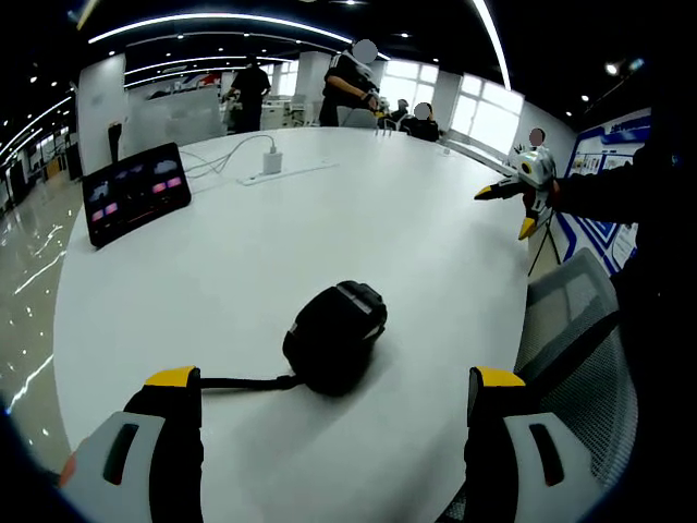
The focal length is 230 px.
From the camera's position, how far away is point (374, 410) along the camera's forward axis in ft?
0.58

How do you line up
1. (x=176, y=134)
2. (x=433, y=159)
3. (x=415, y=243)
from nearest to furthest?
(x=415, y=243), (x=176, y=134), (x=433, y=159)

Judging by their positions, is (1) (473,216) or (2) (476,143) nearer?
(1) (473,216)

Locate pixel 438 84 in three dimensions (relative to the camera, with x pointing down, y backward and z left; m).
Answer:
(-4.196, -3.718, -2.244)

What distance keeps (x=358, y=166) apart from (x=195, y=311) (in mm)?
629

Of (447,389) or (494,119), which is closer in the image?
(447,389)

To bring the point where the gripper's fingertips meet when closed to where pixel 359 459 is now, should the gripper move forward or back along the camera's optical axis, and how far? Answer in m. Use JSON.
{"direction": "forward", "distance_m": 0.024}

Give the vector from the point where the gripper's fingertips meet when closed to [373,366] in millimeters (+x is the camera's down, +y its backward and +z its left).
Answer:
(42, -96, -28)

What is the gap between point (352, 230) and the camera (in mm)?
387

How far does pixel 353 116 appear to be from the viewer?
1.34 meters

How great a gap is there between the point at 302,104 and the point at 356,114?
15.098ft

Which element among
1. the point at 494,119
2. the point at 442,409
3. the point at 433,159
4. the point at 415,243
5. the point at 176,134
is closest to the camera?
the point at 442,409

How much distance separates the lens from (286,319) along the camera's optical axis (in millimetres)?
238

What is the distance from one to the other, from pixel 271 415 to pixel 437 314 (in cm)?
23.1

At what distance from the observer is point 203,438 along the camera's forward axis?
4.77 inches

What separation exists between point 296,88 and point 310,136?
5.50 m

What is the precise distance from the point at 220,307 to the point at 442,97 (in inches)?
231.44

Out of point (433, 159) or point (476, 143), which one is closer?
point (433, 159)

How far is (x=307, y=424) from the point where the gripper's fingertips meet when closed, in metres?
0.09

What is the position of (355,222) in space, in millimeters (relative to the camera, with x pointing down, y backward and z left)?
(-77, -407, -25)

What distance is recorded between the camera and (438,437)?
15.8cm

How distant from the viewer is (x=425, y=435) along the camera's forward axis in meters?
0.16

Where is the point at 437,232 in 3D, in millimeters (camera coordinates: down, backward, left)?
(-68, -438, -196)

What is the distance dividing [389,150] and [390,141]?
0.33 meters

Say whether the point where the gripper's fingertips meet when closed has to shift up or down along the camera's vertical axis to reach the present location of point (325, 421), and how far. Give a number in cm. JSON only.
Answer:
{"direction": "down", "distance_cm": 7.1}

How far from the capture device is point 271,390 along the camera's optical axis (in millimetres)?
170

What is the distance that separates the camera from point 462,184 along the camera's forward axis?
0.78 m
